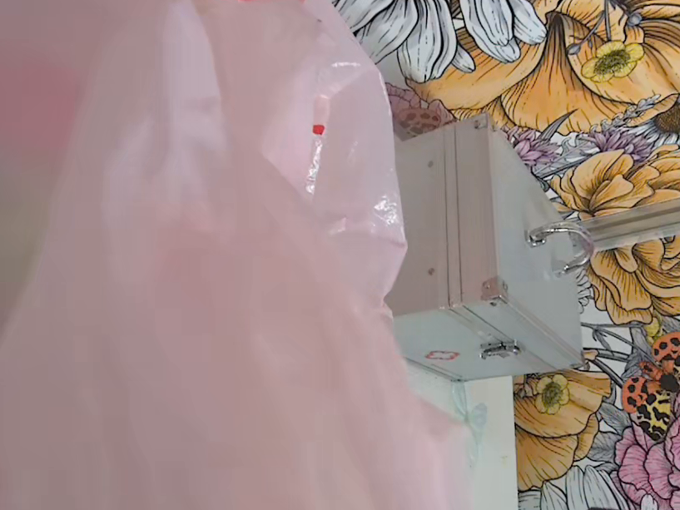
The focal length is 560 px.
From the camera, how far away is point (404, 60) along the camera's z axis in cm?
62.8

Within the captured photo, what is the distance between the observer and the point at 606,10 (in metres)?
0.536

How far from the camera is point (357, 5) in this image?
1.883 ft

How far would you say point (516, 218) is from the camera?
18.73 inches

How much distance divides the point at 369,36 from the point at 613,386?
0.595 metres

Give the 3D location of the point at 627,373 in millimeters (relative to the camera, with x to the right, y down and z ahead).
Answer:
(443, 171, 798)

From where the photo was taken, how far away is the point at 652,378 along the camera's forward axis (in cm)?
77.2

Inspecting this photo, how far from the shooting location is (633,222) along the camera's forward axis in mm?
850

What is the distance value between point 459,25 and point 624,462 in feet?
2.010

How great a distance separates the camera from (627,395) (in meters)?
0.788

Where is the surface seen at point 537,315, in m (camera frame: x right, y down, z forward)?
(0.174, 0.050, 0.469)

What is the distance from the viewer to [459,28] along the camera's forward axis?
58.1cm

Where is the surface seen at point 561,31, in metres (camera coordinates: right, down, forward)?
(0.233, -0.219, 0.566)

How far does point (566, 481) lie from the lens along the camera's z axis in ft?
2.621

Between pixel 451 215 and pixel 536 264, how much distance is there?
104 millimetres
